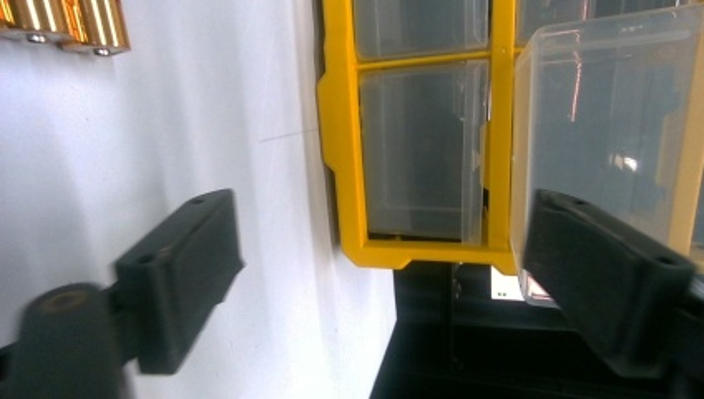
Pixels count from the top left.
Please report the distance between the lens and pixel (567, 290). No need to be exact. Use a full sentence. Pixel (567, 290) is at a depth of 83 mm.
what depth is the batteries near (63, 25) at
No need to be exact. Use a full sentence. Relative to the camera, the batteries near (63, 25) sit at a depth of 76 mm.
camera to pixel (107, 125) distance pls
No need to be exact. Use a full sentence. In this image, the depth of pixel (107, 125) is roughly 98 mm.
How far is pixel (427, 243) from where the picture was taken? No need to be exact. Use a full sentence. The camera is separated from pixel (427, 243) by 248 mm.
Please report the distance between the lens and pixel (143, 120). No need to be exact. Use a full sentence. The camera depth at pixel (143, 120) is 110 mm.
